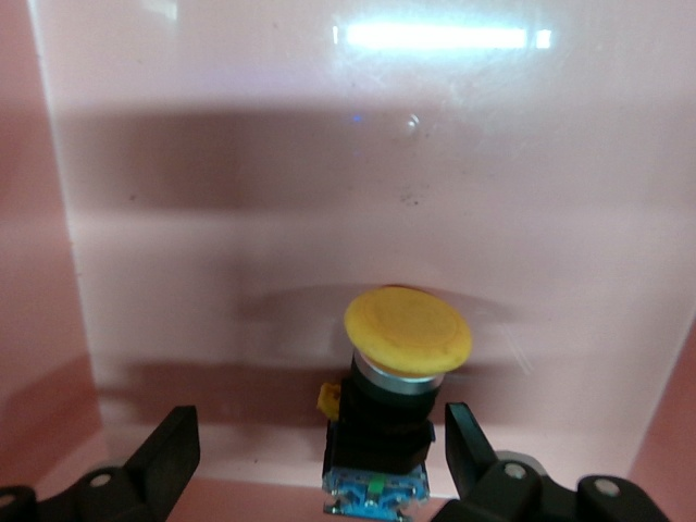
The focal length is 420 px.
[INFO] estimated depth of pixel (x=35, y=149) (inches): 5.1
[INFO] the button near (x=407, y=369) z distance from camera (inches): 4.9
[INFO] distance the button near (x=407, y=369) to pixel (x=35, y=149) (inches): 5.2
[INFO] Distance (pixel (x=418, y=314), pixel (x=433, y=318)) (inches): 0.2
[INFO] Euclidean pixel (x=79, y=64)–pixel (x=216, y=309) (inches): 3.4
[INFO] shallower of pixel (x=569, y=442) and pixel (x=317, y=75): pixel (x=317, y=75)
